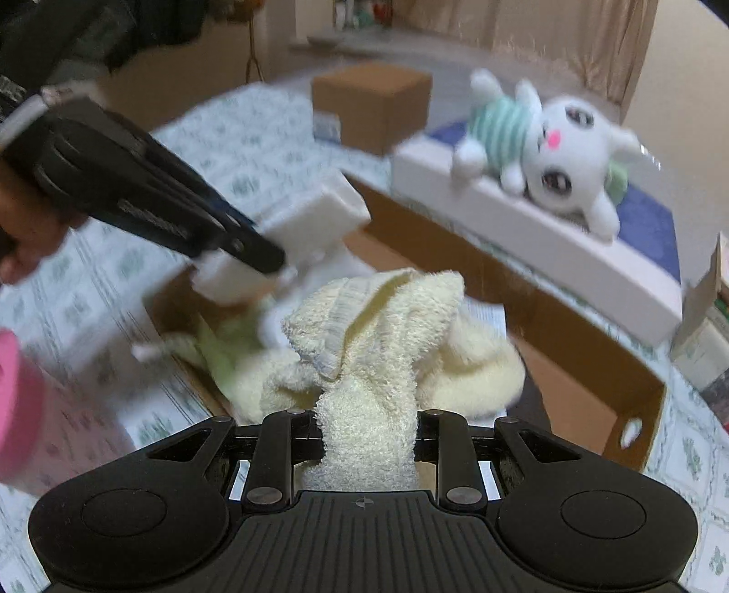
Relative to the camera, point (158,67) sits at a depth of 89.5 centimetres.
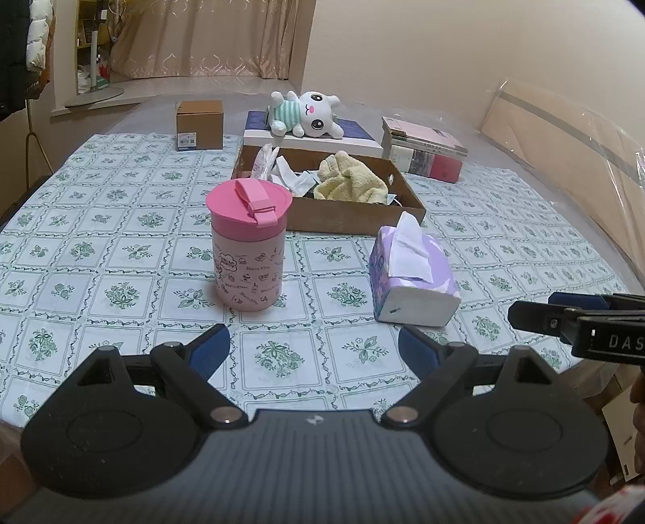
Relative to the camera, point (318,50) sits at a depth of 126.6 centimetres.
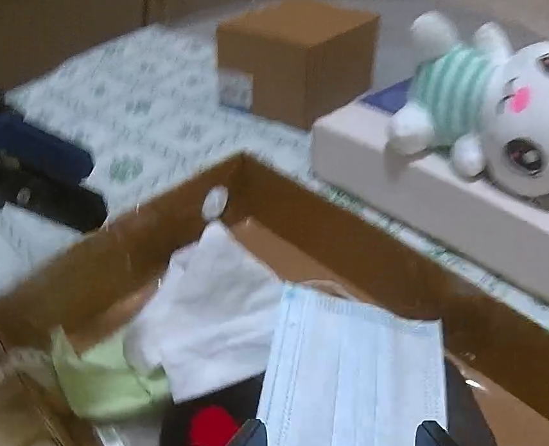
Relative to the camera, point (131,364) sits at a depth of 25.0 centimetres.
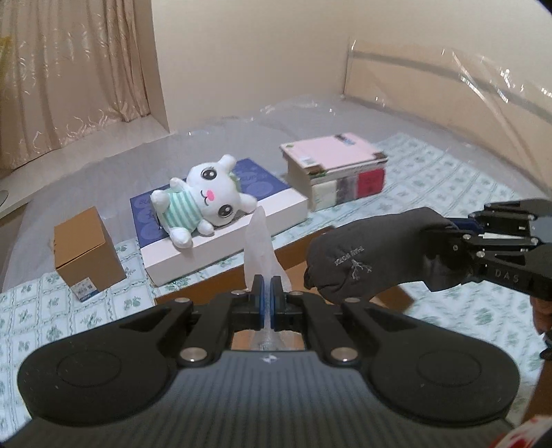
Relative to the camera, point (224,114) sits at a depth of 126.9 centimetres.
